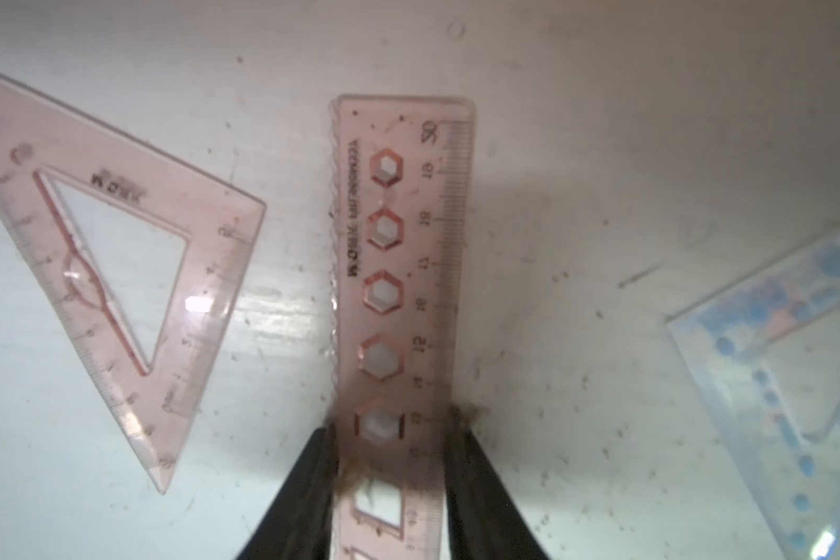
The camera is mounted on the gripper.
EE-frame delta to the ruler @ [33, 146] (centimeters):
left: 7.6, up: 7.1, forward: 1.3
